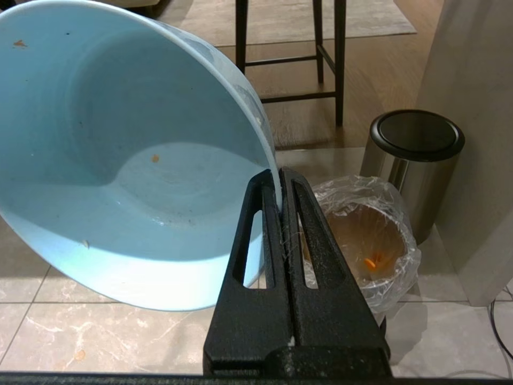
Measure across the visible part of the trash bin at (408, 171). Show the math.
True size ≈ 20.1 cm
Endpoints: (364, 154), (446, 186)
Apparent size = sqrt((446 - 364)^2 + (186 - 154)^2) = 88 px
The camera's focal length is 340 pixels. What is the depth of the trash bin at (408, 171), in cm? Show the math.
Depth = focal length * true size / apparent size = 340 * 20.1 / 88 = 77.7 cm
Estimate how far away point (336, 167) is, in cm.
121.0
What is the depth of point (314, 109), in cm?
150.0
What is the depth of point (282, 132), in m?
1.394
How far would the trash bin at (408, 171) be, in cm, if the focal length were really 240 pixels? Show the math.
Depth = focal length * true size / apparent size = 240 * 20.1 / 88 = 54.8 cm
